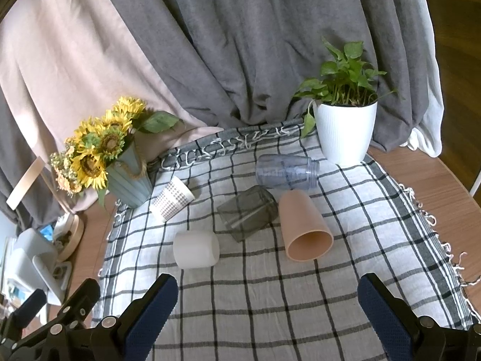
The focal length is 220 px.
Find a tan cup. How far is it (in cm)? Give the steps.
Pixel: (302, 246)
Edges: (297, 190), (312, 259)
Apparent span = sqrt((312 - 297)^2 + (259 - 190)^2) = 71 px
Physical span: about 11.9 cm
Depth = focal length * physical span / apparent span = 220 * 11.9 / 71 = 36.9 cm
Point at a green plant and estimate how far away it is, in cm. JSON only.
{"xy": [346, 80], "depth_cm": 35.1}
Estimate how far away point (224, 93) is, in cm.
48.4
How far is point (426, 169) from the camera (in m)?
0.43
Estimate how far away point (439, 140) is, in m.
0.41
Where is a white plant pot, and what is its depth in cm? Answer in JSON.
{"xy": [344, 128], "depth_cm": 39.2}
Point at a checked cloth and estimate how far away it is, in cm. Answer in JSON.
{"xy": [261, 329], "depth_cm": 28.7}
